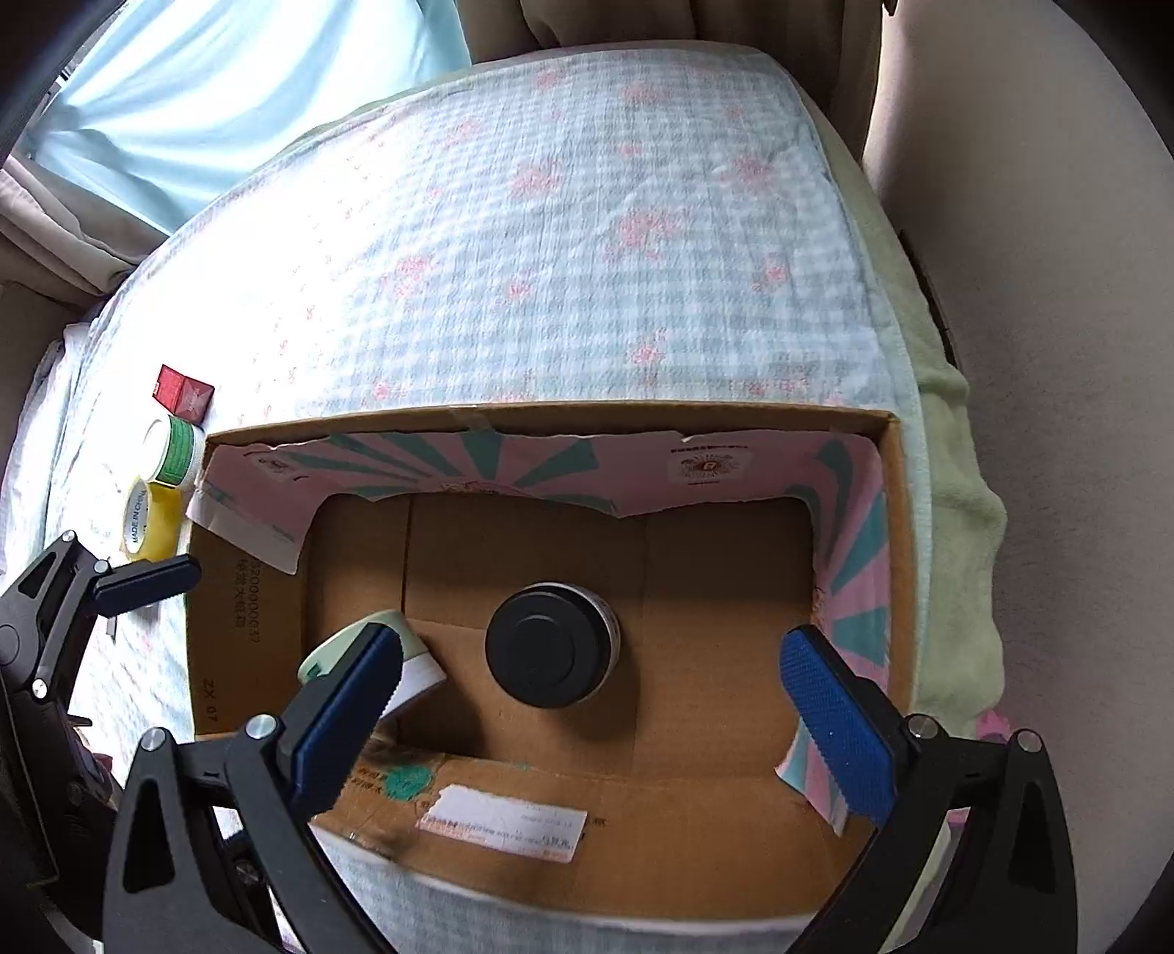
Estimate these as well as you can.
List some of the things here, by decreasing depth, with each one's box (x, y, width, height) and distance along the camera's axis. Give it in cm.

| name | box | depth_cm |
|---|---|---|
| cardboard box | [187, 403, 727, 517] | 19.4 |
| black lidded jar | [485, 582, 135, 126] | 17.6 |

